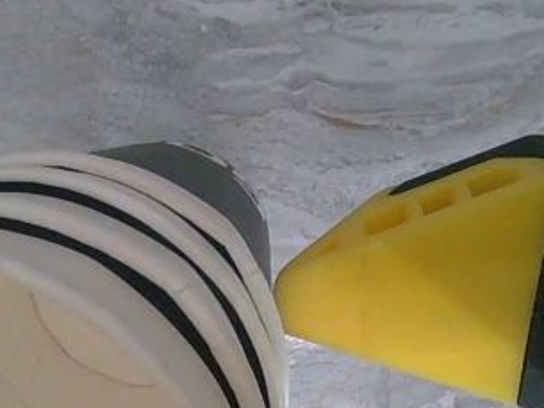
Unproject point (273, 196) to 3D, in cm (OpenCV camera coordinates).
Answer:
(0.0, -0.2, 26.1)

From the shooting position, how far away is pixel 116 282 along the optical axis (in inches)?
3.30

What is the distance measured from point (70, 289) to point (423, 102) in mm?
208

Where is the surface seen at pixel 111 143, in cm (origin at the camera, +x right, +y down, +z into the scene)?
(-5.7, -2.1, 24.9)

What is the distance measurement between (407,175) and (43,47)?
5.40 inches

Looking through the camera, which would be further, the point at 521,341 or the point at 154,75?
the point at 154,75

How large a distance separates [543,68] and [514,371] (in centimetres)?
14.5

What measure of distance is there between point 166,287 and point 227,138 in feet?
0.548

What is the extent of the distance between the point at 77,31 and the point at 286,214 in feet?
0.318

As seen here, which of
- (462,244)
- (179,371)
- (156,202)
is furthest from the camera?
(462,244)

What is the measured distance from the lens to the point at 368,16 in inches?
10.01

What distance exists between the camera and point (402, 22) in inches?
10.09

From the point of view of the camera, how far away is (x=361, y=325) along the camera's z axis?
155 millimetres

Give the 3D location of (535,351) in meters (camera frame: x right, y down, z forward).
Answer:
(0.059, 0.033, 0.156)

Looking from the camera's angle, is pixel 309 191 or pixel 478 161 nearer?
pixel 478 161

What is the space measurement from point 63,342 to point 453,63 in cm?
17.5

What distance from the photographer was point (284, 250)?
0.265 meters

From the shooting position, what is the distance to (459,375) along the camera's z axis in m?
0.159

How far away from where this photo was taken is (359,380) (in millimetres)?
279

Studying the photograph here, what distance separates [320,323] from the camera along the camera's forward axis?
155 millimetres

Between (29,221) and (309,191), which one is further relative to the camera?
(309,191)

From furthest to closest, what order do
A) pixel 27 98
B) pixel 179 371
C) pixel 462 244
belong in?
pixel 27 98 > pixel 462 244 > pixel 179 371

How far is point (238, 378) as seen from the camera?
95 millimetres
